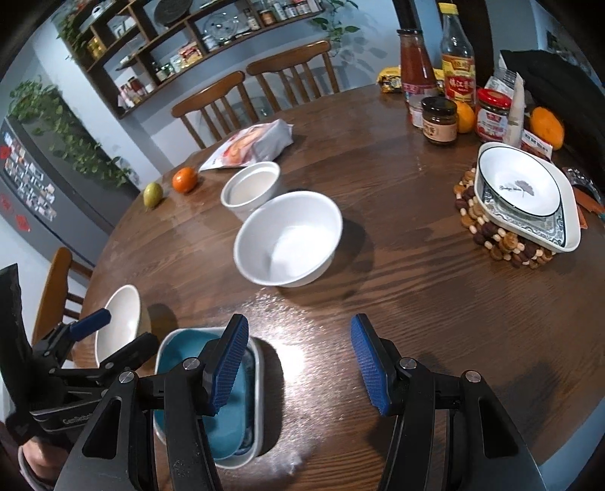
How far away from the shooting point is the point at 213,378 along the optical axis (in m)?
0.072

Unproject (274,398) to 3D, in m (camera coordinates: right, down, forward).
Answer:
(-0.024, 0.133, 0.192)

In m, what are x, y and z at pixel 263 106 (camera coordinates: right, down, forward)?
(-0.221, -0.907, 1.167)

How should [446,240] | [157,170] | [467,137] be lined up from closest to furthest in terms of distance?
[446,240], [467,137], [157,170]

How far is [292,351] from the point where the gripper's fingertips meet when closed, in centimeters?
10.1

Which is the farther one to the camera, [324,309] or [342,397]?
[324,309]

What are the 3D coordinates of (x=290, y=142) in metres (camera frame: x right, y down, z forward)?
(-0.020, -0.224, 0.411)

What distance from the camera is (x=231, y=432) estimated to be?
171 mm

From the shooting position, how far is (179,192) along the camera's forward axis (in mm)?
462

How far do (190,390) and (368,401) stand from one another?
15.9 centimetres

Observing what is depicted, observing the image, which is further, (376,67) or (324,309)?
(376,67)

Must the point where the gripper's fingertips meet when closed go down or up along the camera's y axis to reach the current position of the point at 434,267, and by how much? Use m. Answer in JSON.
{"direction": "up", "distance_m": 0.027}

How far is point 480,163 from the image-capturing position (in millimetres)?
185

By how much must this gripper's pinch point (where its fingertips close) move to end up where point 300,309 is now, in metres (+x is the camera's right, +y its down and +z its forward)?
(-0.001, 0.016, 0.106)

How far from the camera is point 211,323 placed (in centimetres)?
26.3

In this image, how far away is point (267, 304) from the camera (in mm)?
251

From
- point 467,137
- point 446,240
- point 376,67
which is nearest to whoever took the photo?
point 446,240

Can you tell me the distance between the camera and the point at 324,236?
0.853 feet

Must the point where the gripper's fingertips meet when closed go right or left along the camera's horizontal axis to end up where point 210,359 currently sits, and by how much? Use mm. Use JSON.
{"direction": "left", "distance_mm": 37}

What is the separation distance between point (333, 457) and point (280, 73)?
136.3cm

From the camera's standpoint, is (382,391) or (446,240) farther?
(446,240)

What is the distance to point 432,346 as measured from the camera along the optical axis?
0.171 meters

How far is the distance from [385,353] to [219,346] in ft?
0.225

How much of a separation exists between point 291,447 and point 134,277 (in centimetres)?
42.3

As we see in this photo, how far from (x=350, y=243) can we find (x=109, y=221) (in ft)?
4.766

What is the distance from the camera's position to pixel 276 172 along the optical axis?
286mm

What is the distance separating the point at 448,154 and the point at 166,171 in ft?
5.261
